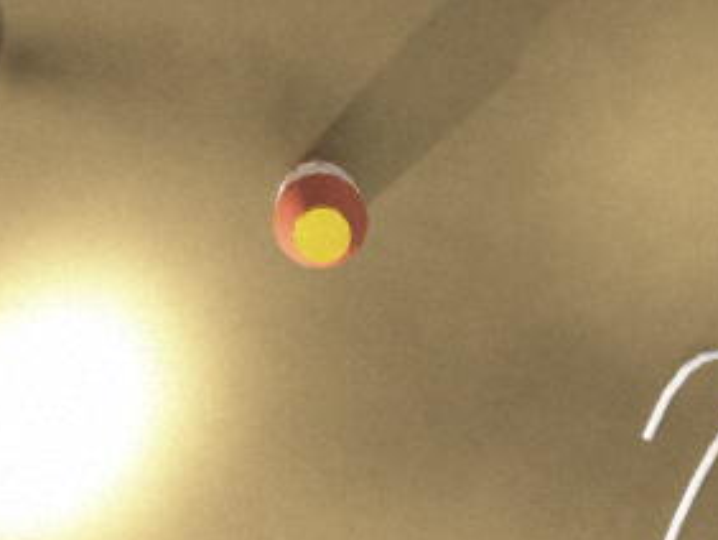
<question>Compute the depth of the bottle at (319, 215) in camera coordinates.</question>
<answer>Maybe 334 millimeters.</answer>
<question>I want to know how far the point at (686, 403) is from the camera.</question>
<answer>About 523 millimeters.</answer>
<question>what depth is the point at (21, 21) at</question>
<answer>398 millimeters or so.</answer>
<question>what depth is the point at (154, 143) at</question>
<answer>It's about 429 millimeters away.</answer>
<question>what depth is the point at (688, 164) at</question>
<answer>Maybe 468 millimeters.</answer>
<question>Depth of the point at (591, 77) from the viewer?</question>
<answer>444 millimeters from the camera.</answer>
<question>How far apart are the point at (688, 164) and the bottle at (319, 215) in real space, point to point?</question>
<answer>About 290 millimeters apart.</answer>
